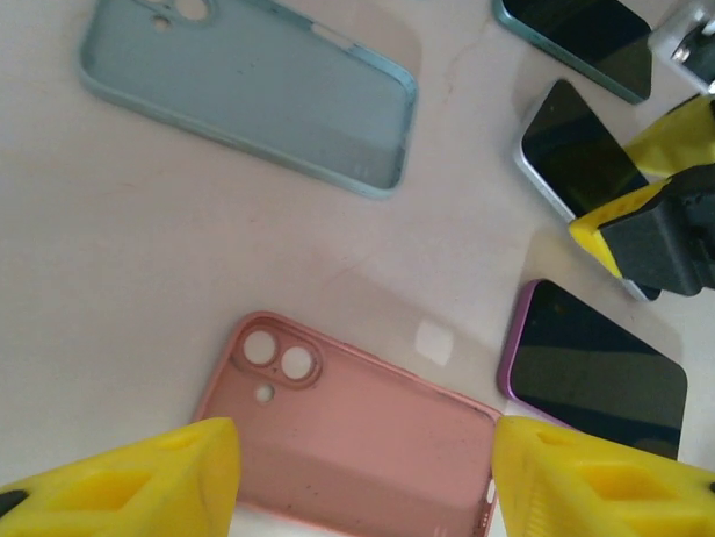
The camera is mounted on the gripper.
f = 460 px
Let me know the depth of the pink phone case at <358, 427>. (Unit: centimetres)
approximately 20.4cm
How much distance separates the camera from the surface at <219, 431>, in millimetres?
approximately 84mm
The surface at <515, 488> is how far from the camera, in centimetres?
approximately 8.1cm
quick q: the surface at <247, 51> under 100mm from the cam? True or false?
false
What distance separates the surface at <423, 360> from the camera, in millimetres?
approximately 227mm
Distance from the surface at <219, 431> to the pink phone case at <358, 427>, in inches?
approximately 5.1in
